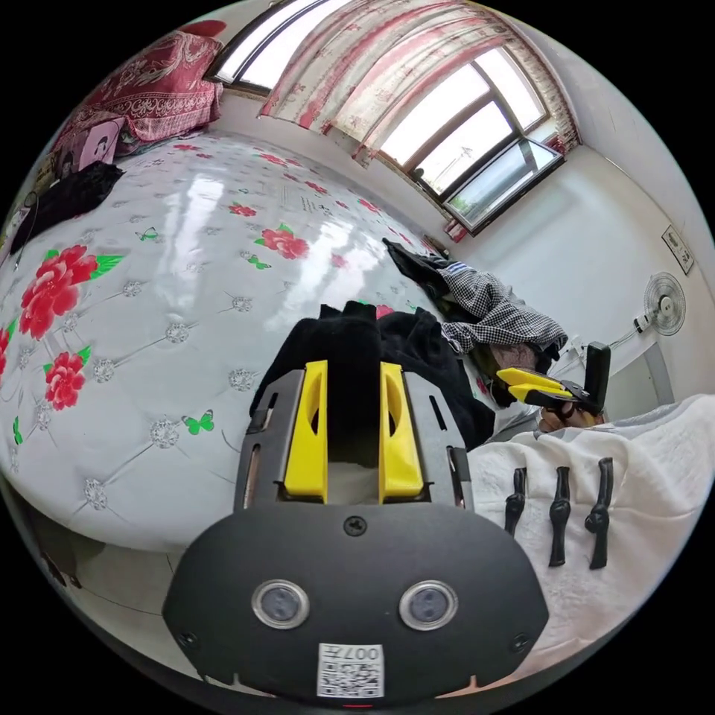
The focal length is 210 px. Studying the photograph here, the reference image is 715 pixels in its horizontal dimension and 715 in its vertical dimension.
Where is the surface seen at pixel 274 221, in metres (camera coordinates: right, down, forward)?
(-0.249, -0.402, 0.487)

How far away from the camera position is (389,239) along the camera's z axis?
1.07 m

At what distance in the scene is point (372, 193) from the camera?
1514 mm

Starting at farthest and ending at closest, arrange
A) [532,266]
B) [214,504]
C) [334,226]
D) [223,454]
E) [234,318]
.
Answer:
[532,266] → [334,226] → [234,318] → [223,454] → [214,504]

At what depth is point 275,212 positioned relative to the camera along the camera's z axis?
51.7 cm

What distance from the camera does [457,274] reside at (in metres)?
0.84

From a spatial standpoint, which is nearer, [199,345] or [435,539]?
[435,539]

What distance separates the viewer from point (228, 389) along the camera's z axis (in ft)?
0.75

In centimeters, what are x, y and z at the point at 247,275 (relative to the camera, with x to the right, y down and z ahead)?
(-21.1, -16.1, 33.5)

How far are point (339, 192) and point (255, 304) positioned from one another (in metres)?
1.26

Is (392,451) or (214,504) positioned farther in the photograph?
(214,504)

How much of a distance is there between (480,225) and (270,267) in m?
2.15

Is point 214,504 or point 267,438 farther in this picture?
point 214,504

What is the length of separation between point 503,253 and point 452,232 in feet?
2.00

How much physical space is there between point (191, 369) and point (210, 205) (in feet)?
1.56

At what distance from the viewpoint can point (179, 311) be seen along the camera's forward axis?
0.23 meters

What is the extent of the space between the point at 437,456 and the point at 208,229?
1.804 ft

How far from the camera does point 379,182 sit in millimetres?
1462

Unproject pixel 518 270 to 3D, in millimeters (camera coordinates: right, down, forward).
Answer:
(1560, -912, 1607)

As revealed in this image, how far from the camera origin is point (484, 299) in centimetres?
78.2

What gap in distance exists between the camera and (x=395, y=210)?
1.69 m

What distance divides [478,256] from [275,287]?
236.8cm

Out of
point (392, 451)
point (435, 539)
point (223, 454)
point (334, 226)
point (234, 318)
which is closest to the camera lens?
point (435, 539)
